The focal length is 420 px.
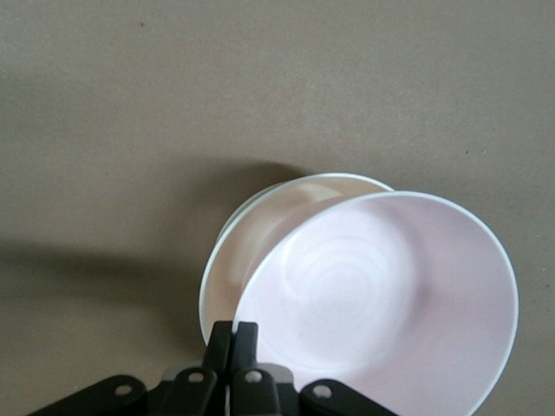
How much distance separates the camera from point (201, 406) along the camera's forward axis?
0.101 m

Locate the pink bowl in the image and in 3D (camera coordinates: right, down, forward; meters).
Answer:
(386, 298), at (0.053, 0.044, 0.204)

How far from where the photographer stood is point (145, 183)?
200 millimetres

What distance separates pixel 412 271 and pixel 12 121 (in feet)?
0.640

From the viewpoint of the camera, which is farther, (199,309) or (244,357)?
(199,309)

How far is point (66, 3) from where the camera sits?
0.175m

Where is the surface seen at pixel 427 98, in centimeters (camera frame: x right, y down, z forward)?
(8.3, -6.1, 23.2)

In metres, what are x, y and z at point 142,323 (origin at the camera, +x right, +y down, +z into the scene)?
(-0.071, 0.060, 0.214)

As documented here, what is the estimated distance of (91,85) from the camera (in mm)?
184

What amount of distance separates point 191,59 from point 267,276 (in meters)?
0.108

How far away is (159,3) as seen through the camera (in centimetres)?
18.5

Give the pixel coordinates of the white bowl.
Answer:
[260, 225]

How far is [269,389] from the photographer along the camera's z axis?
0.113m

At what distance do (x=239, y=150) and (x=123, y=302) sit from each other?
97mm

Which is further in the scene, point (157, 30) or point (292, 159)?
point (292, 159)

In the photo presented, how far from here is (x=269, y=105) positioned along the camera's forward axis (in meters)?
0.209

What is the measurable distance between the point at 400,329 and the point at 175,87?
159 mm

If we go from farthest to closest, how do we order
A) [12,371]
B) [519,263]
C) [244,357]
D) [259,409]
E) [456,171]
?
[519,263] → [456,171] → [12,371] → [244,357] → [259,409]

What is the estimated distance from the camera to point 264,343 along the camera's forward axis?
19.4cm
